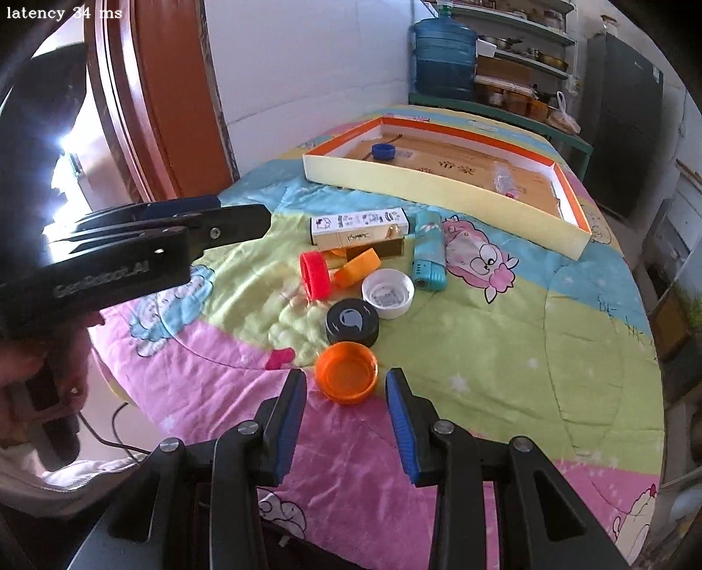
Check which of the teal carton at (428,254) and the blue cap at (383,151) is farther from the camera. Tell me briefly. Farther: the blue cap
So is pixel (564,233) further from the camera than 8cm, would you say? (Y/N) Y
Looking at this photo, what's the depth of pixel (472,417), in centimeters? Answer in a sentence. It's 11.6cm away.
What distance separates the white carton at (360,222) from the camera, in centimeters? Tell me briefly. 20.5cm, roughly.
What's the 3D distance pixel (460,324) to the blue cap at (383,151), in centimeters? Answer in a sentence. My estimate is 24.7cm.
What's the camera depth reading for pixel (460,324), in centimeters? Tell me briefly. 15.2cm or so.
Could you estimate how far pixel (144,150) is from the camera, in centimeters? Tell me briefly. Depth: 21.0cm.
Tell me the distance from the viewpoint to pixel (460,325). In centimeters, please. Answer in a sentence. The camera is 15.1cm from pixel (460,325).
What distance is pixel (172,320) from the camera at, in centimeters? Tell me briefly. About 16.6cm.
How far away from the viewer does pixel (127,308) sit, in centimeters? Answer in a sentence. I'd say 17.6cm.
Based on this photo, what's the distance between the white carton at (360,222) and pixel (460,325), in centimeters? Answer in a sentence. I'd say 11.0cm.
